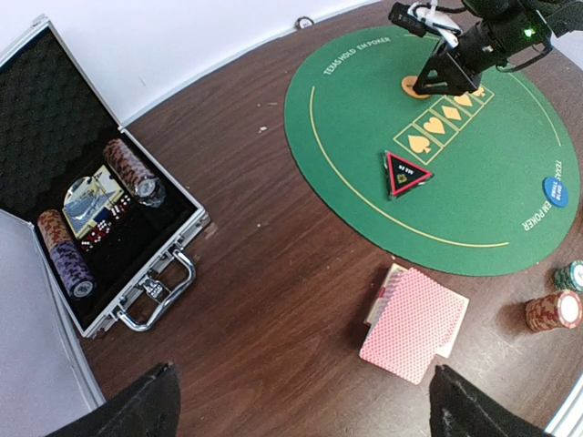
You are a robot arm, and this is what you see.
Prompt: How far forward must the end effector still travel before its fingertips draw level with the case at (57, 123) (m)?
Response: Approximately 0.25 meters.

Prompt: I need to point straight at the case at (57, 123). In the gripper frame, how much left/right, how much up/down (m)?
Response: Left by 0.31 meters and up by 0.09 meters.

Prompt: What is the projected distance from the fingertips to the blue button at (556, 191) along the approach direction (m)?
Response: Approximately 0.26 meters.

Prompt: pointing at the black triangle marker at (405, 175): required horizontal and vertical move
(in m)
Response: Right by 0.12 meters and up by 0.00 meters.

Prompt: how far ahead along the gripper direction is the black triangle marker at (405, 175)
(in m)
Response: Approximately 0.28 meters.

